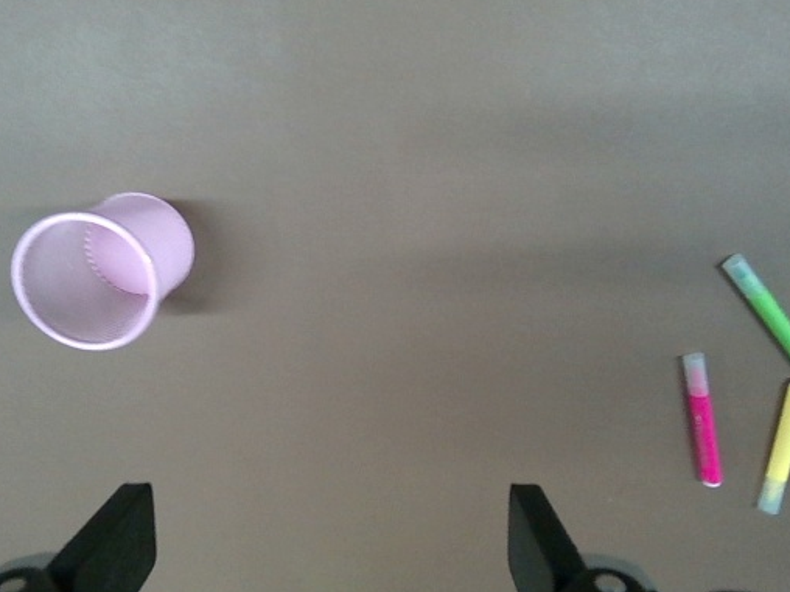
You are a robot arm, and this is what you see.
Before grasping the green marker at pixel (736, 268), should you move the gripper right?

yep

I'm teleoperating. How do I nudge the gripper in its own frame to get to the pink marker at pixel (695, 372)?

Using the gripper's own axes, the move from the fingertips to the pink marker at pixel (695, 372) is 0.281 m to the right, 0.032 m down and 0.333 m forward.

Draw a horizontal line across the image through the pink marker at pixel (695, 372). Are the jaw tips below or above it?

In the image, the jaw tips are below the pink marker at pixel (695, 372).

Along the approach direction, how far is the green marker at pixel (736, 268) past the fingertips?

The green marker at pixel (736, 268): 0.313 m.

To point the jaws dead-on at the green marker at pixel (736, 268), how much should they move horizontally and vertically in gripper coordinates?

You'd move 0.298 m to the right and 0.056 m up.

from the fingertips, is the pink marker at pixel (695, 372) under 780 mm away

yep

